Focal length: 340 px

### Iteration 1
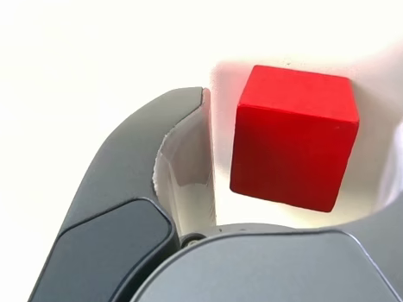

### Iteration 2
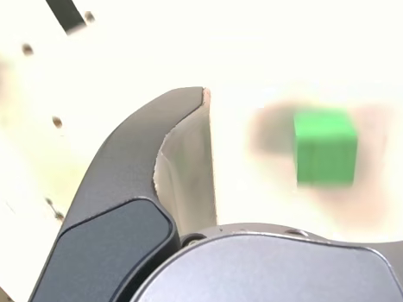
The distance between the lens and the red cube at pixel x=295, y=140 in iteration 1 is 5 inches.
